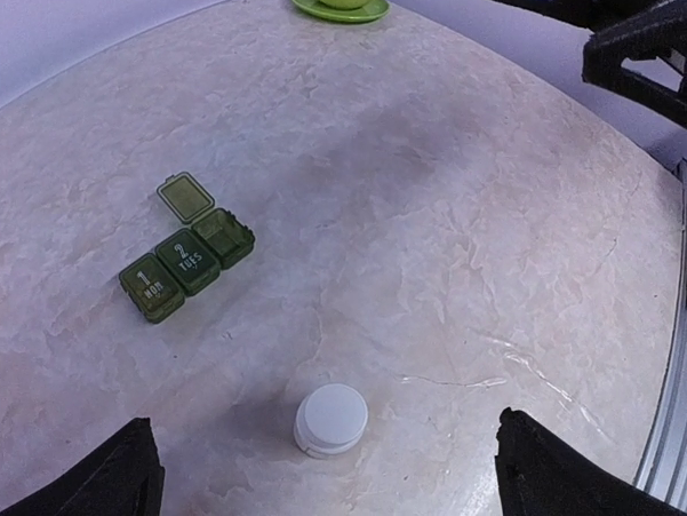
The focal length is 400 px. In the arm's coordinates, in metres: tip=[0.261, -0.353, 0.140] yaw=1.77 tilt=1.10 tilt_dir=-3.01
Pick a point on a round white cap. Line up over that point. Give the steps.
Round white cap: pixel (333, 413)
Spot straight below the gripper: (301, 474)
Offset right in the picture ≈ 0.011 m
Offset up in the picture ≈ 0.023 m
Picture right, in the arm's axes = (cos(yaw), sin(yaw)) = (cos(1.77), sin(1.77)) = (-0.198, 0.980)
Picture up, in the arm's axes = (-sin(yaw), cos(yaw)) = (-0.980, -0.198)
Move = offset right × picture right + offset up × picture up = 0.011 × (-0.198, 0.980) + 0.023 × (-0.980, -0.198) = (-0.025, 0.006) m
Goal = tip + move = (0.261, -0.353) + (-0.025, 0.006) = (0.236, -0.347) m
Distance to move = √((-0.025)² + 0.006²) = 0.026 m
Lined up before moving (within 0.02 m)? 0.026 ≥ 0.02, so no
